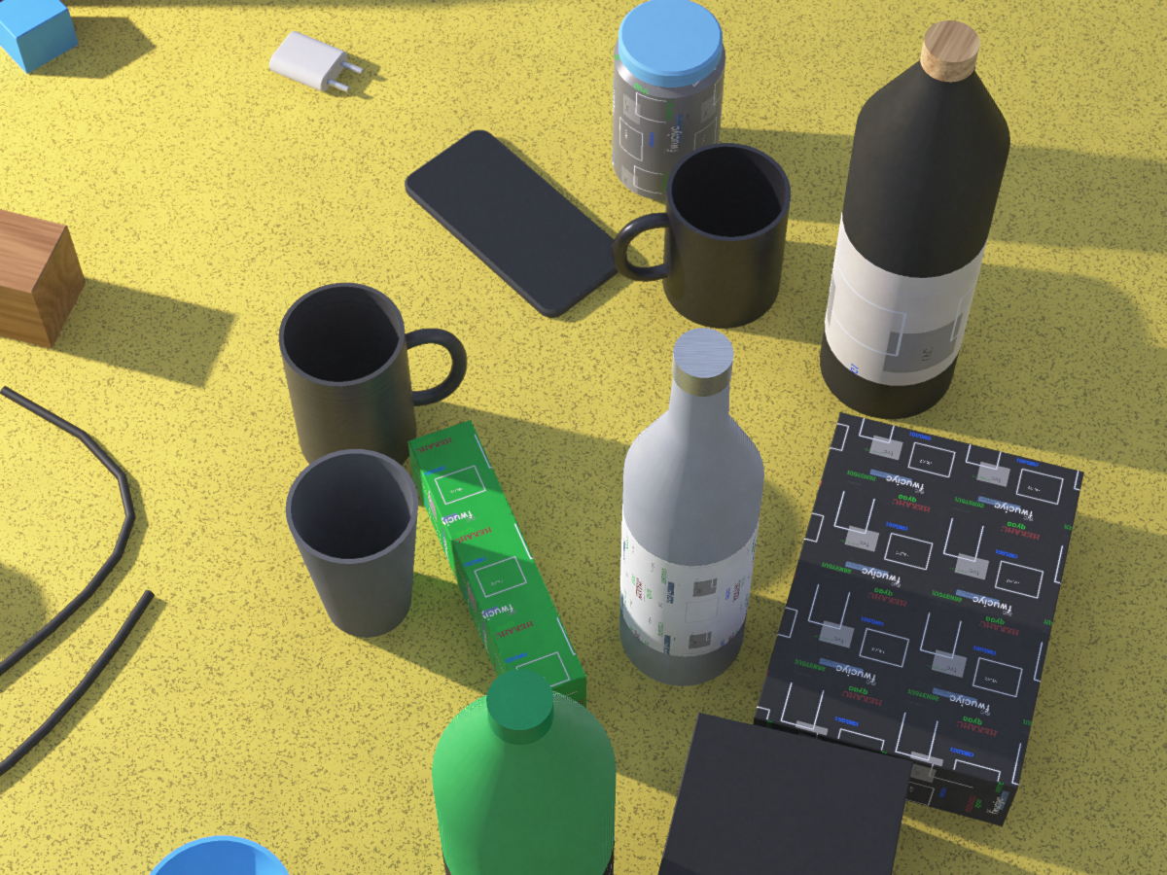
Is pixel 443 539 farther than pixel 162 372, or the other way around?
pixel 162 372

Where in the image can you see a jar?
[664,90]

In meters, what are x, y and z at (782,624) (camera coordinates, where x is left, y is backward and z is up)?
(-0.116, -1.307, -0.109)

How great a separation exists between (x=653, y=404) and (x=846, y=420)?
0.455 feet

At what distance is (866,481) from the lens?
4.455 feet

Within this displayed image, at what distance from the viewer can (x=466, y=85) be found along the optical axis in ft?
5.25

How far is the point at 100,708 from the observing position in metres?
1.34

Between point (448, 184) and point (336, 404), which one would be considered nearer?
point (336, 404)

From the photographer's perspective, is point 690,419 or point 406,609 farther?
point 406,609

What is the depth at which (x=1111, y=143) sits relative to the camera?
5.152 feet

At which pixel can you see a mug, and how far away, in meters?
(710, 262), 1.428 meters

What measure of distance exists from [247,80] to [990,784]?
735 mm

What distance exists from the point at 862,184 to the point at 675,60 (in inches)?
8.17

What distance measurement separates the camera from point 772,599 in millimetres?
1380

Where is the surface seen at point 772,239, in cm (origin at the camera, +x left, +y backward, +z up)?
(-12.0, -142.3, 12.6)

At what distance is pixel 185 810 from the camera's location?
1307 millimetres

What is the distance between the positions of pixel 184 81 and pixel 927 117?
0.61m

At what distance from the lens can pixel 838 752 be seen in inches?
48.57

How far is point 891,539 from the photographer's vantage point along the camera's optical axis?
4.386ft
